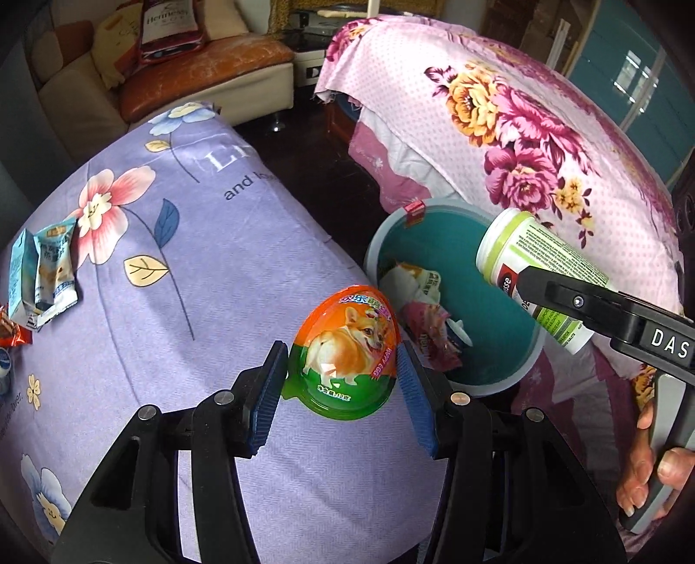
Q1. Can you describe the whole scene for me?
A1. A black gripper is holding a colourful pack with a corgi on it above a purple cloth printed with flowers. To the right, a hand-held grabber grips a green and white canister over a teal bin with some wrappers inside. Behind them are a pink floral cover and a sofa with an orange-brown seat.

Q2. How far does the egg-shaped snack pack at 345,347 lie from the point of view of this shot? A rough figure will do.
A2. About 11 cm

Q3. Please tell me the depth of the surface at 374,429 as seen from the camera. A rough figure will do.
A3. About 15 cm

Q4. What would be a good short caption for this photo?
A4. Gripper holding a corgi snack pack

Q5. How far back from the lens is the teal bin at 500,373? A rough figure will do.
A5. About 25 cm

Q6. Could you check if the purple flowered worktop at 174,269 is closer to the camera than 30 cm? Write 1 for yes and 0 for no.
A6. 1

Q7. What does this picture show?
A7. It shows a gripper holding an orange and green pack over a flowered purple cloth, while another grabber holds a canister over a teal bin.

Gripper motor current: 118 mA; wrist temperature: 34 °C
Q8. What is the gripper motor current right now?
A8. The gripper motor current is 118 mA.

